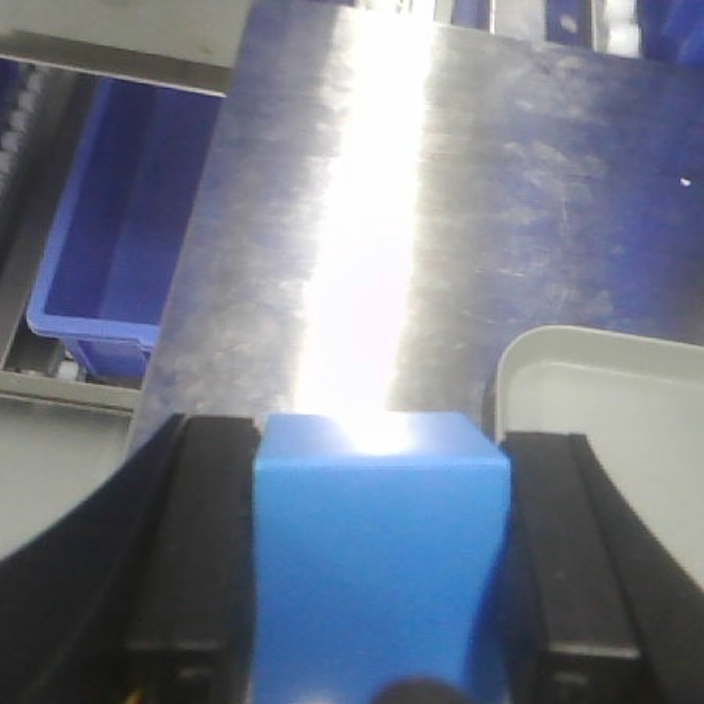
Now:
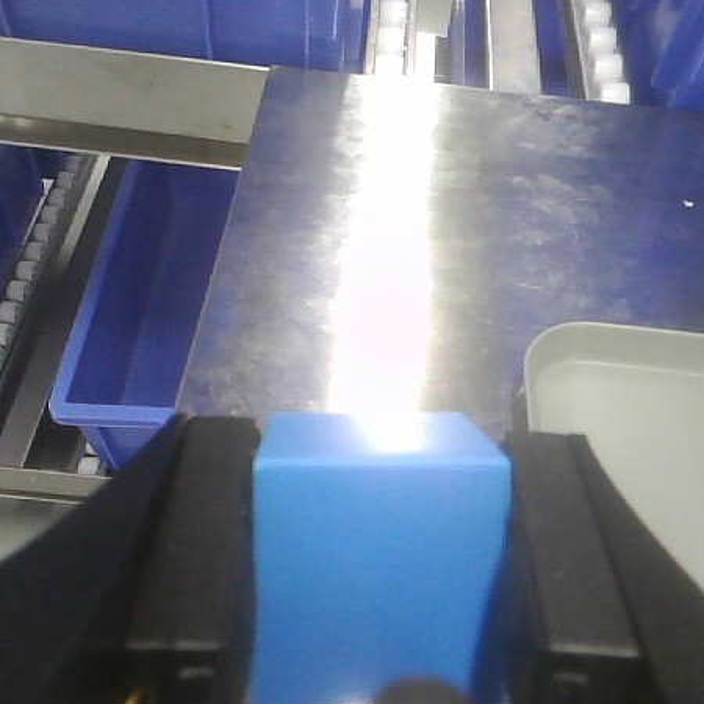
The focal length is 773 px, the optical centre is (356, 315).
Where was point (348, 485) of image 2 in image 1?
moved
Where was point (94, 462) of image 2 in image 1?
[74, 367]
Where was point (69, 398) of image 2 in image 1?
[47, 309]
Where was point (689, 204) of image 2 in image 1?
[686, 182]
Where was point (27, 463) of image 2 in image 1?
[7, 365]
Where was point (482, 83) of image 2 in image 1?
[483, 23]
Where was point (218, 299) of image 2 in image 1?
[188, 277]
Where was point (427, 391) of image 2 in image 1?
[397, 389]
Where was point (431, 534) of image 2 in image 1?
moved
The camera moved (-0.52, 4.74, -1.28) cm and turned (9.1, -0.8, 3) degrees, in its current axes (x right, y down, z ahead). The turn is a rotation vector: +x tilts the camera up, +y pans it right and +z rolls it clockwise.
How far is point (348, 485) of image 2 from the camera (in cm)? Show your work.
In image 1: it moved, so can't triangulate
Depth by eye ≈ 9.8 cm
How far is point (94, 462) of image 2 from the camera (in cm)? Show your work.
In image 1: (74, 367)
Lens distortion: small
Without the rotation = (74, 367) rotated by (-9.1, 0.8, -3) degrees = (86, 507)
Disparity in y = 507 - 462 = 45 px
Pixels from centre = 507 - 315 = 192 px
Depth = (focal length * move down - pixels from centre * move ahead) / disparity = (773 * 4.74 - 192 * (-1.28)) / 45 = (3664.02 - (-245.76)) / 45 = 3909.78 / 45 = 86.9 cm
